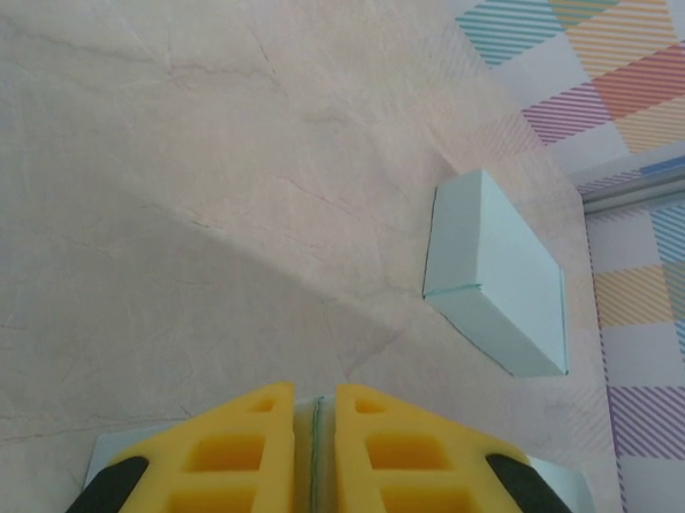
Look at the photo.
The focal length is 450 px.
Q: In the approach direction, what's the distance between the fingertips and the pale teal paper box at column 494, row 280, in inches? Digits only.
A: 7.6
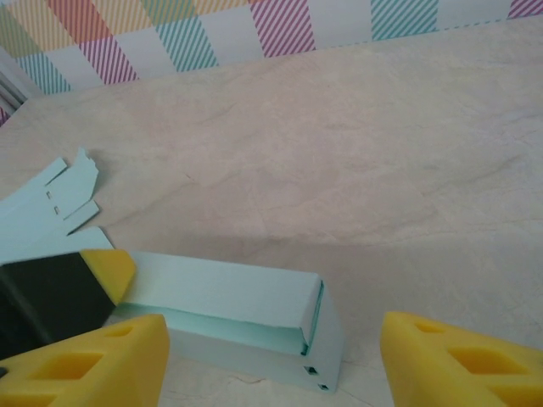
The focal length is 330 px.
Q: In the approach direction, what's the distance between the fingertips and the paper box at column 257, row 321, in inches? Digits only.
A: 2.1
